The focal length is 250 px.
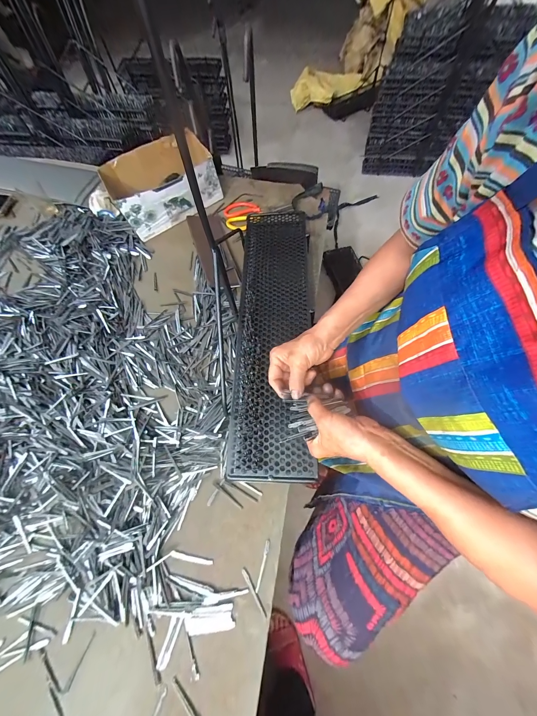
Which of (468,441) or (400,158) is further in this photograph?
(400,158)

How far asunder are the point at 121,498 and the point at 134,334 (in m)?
0.34

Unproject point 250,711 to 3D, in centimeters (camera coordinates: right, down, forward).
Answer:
(-2.3, 46.5, 32.6)

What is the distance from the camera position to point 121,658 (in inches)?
14.27

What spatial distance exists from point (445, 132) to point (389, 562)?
179.5 centimetres

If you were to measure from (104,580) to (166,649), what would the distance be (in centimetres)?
13.5

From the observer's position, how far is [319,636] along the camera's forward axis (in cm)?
33.4

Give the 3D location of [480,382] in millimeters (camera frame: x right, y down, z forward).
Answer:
(171, 20, 201)

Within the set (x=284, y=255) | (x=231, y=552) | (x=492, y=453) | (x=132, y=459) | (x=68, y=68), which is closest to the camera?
(x=492, y=453)

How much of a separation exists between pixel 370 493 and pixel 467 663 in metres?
0.91

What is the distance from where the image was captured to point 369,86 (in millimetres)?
1576

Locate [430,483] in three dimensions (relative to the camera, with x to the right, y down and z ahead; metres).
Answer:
(0.175, 0.136, 0.269)

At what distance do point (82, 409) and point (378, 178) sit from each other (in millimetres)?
1798

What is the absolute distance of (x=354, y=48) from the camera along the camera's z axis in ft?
5.14

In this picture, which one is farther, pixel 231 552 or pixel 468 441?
pixel 231 552

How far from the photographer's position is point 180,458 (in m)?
0.46

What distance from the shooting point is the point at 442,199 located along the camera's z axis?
26.2 centimetres

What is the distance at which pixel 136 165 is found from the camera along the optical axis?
28.09 inches

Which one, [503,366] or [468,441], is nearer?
[503,366]

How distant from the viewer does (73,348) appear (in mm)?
556

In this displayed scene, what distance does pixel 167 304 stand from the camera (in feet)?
2.04

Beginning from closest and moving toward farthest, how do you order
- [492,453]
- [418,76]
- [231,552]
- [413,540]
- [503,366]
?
1. [503,366]
2. [492,453]
3. [413,540]
4. [231,552]
5. [418,76]

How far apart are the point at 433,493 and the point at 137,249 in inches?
33.01
